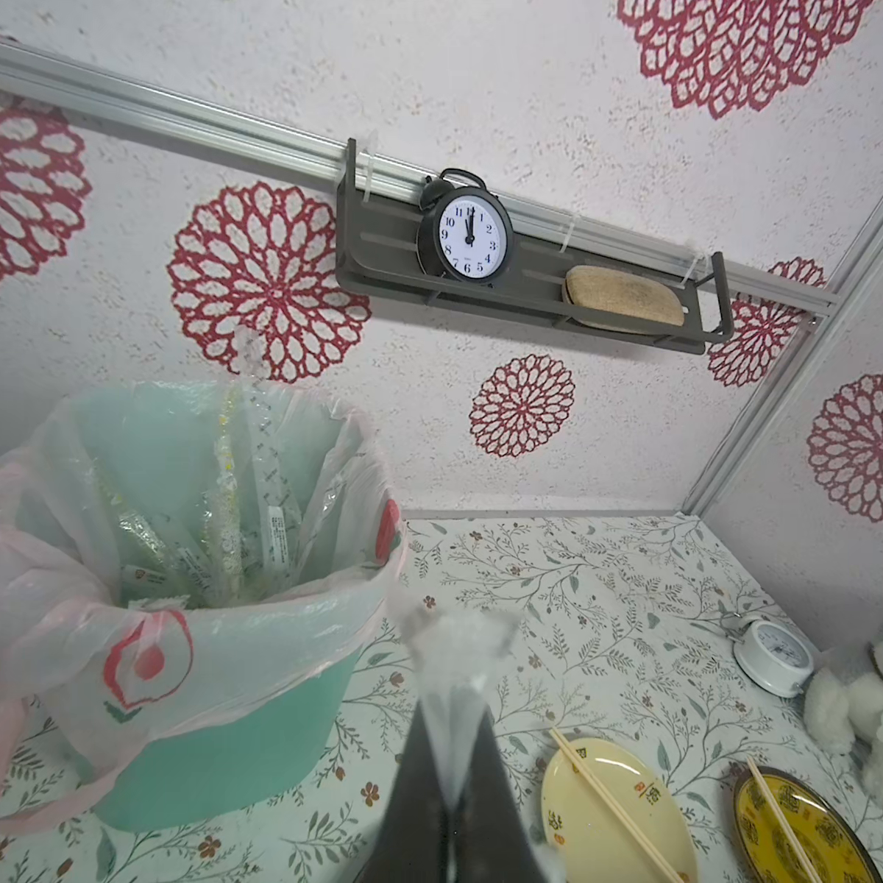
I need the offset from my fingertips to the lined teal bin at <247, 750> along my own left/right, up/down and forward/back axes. 14.6 cm left / 24.3 cm down / 14.8 cm forward
